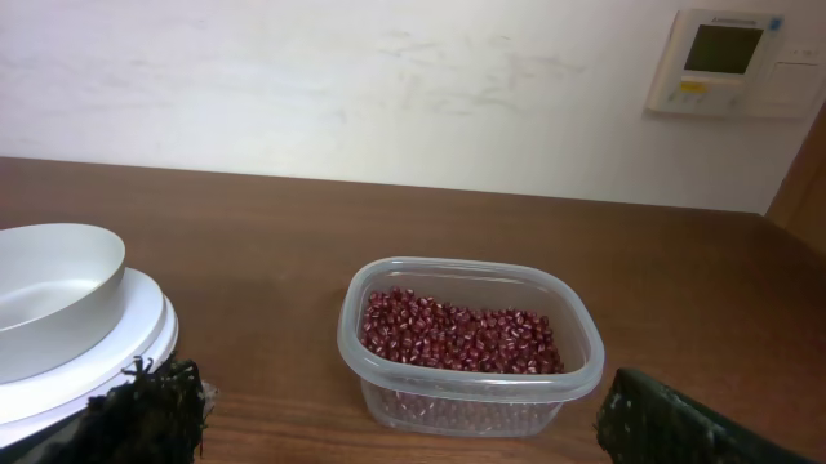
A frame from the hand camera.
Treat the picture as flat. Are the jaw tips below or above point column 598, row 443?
above

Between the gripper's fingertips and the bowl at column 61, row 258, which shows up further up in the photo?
the bowl at column 61, row 258

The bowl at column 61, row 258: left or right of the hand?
left

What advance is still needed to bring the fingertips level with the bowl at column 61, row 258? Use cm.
19.3 cm

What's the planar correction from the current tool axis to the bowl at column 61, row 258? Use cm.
25.5 cm to the left / 7.2 cm down

